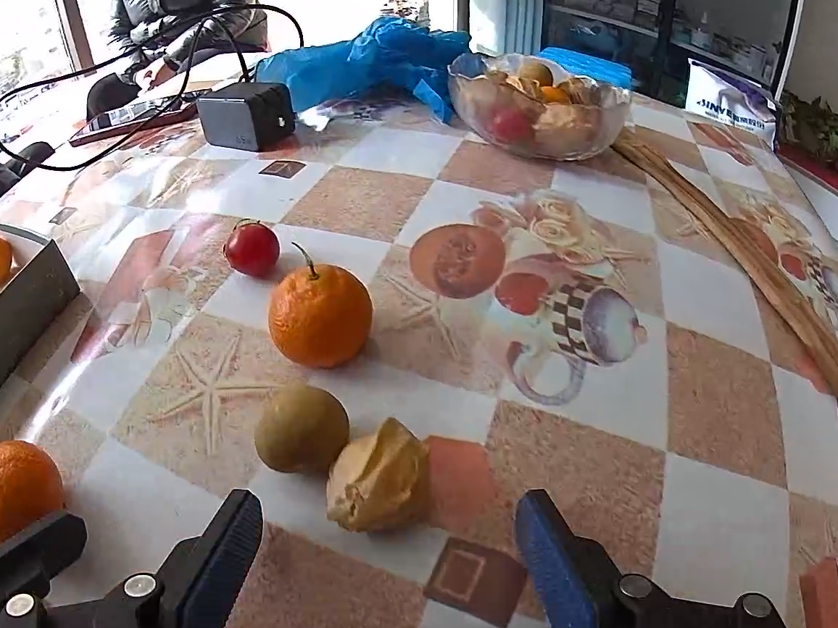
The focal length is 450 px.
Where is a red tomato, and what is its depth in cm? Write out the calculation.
Location: (252, 245)
Edge pixels: (241, 272), (265, 224)
Size in pixels = √((265 - 241)² + (272 - 224)²) = 54 px
True size ≈ 2.3 cm
Distance from the camera = focal length · true size / size in pixels = 450 · 2.3 / 54 = 19.2 cm
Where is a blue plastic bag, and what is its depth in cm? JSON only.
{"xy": [397, 52], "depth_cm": 28.3}
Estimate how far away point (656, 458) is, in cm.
13.0
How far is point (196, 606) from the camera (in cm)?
7.0
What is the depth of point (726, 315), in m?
0.17
